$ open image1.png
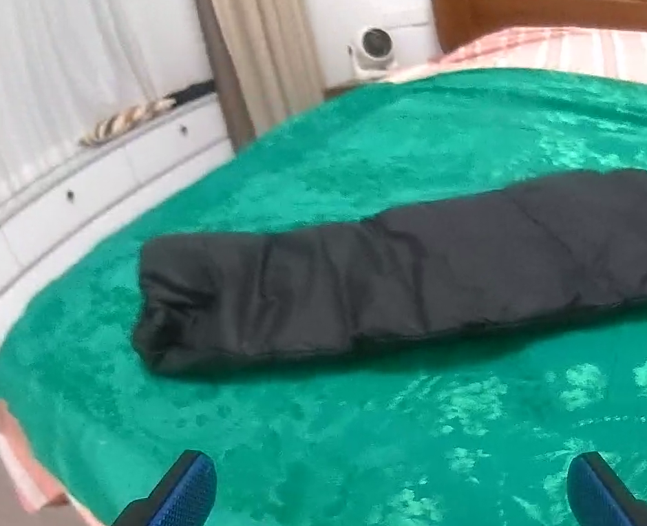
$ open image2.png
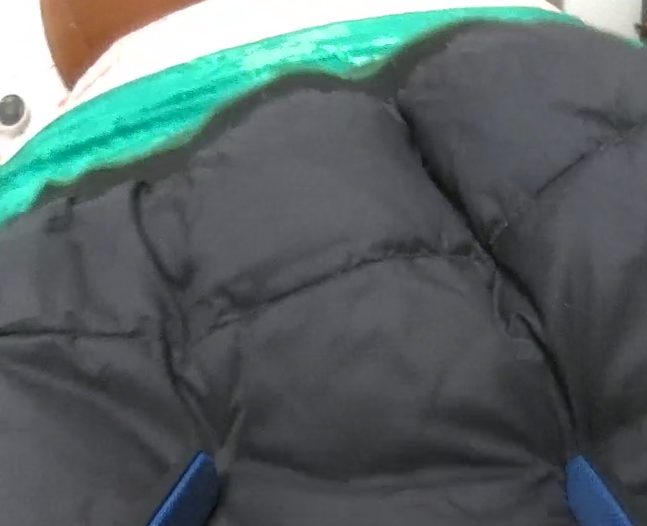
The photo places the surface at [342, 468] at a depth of 0.097 meters.
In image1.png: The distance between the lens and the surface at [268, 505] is 0.158 meters.
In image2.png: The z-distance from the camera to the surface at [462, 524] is 0.078 meters.
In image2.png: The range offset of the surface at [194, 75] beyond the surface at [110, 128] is 0.149 meters.
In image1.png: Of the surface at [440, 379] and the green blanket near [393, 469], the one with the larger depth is the surface at [440, 379].
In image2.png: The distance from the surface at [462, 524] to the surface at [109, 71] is 1.602 meters.
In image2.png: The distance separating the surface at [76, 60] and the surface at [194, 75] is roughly 1.206 meters.
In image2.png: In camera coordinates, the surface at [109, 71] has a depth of 1.253 meters.
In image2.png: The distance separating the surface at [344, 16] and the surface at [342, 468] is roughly 1.184 meters.
